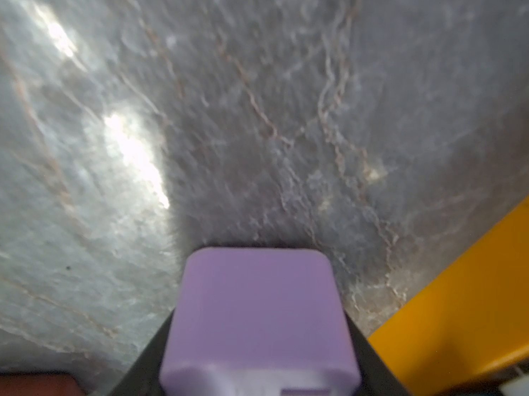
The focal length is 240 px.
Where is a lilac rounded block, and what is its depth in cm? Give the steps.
Position in the image: (270, 296)
Edges: (172, 321), (345, 321)
Size in the image = 345 − 172 = 173 px
Real size ≈ 4.9 cm
Depth = focal length × real size ÷ size in the image = 240 × 4.9 ÷ 173 = 6.8 cm
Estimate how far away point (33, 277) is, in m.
0.083
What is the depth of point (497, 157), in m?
0.069
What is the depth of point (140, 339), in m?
0.075
